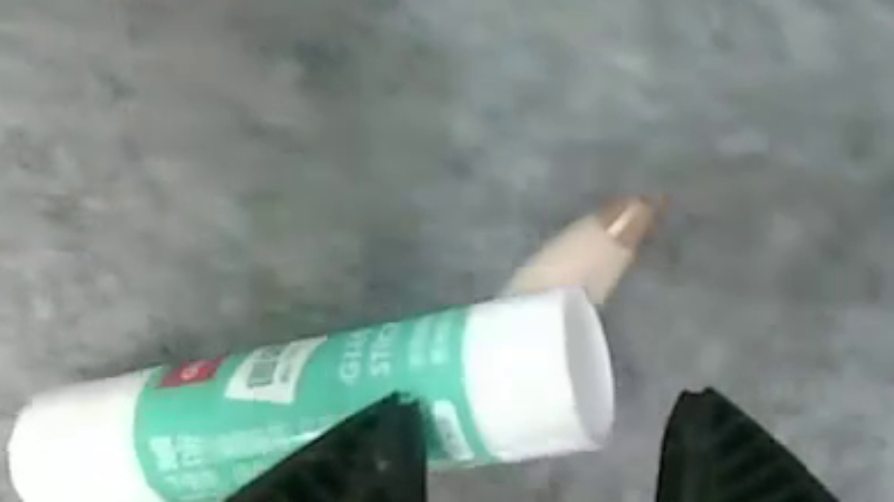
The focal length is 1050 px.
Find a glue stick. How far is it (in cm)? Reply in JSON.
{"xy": [307, 397], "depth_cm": 13.1}
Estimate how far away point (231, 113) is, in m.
0.126
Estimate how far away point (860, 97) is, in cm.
12.2
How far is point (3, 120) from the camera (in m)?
0.127
